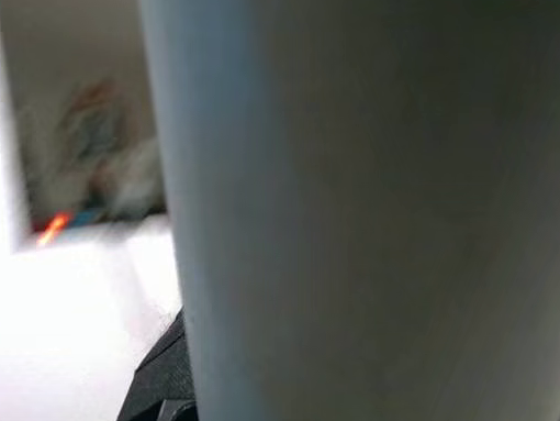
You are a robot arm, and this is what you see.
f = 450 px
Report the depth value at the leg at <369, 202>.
1.9 in
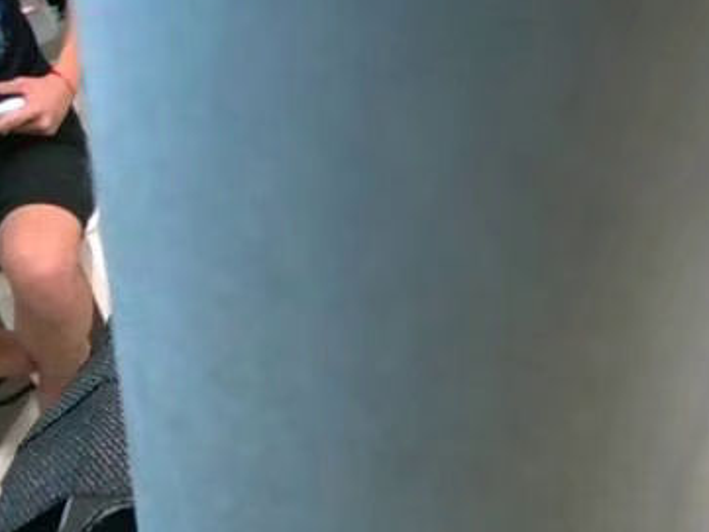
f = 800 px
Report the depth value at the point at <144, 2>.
1.9 in
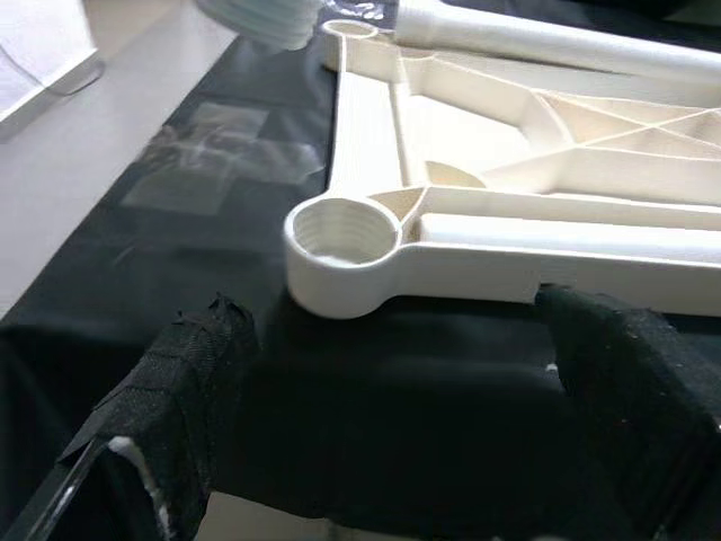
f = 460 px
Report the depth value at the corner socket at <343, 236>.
7.3 in
